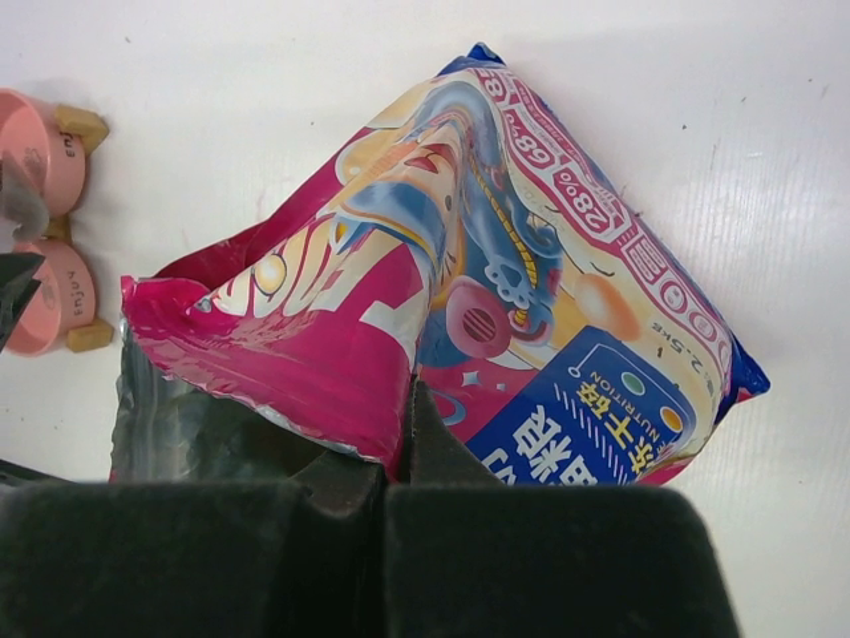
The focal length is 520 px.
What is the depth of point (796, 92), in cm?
34.3
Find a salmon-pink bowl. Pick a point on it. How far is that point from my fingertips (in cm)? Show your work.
Where the fingertips would meet: pixel (407, 390), depth ≈ 14.9 cm
Salmon-pink bowl: pixel (63, 305), depth ≈ 52.2 cm
Forward = object depth - fingertip depth = 52.2 - 14.9 = 37.3 cm
Right of the fingertips ≈ -36.4 cm
Down from the fingertips ≈ -3.6 cm
Straight-line distance = √(forward² + right² + down²) = √(37.3² + (-36.4)² + (-3.6)²) = 52.2 cm
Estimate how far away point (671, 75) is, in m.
0.366
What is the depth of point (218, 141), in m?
0.497
